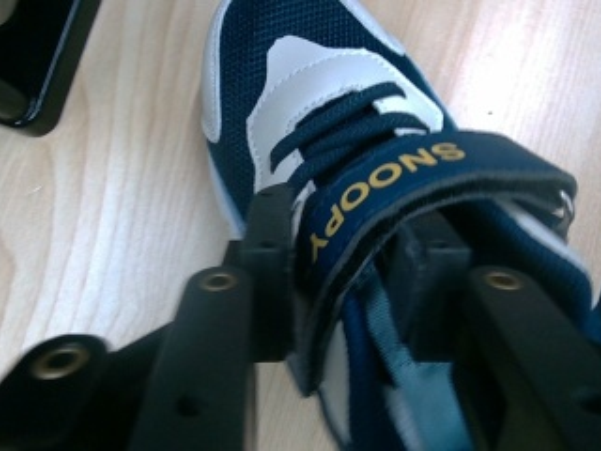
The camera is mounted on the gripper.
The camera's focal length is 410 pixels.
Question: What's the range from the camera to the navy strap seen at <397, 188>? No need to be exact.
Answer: about 8 cm

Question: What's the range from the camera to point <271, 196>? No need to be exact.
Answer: about 10 cm

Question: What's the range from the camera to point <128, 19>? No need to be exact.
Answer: about 19 cm

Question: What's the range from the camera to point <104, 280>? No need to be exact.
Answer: about 18 cm

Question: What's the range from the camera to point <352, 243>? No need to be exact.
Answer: about 8 cm

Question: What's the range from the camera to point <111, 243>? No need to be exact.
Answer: about 19 cm

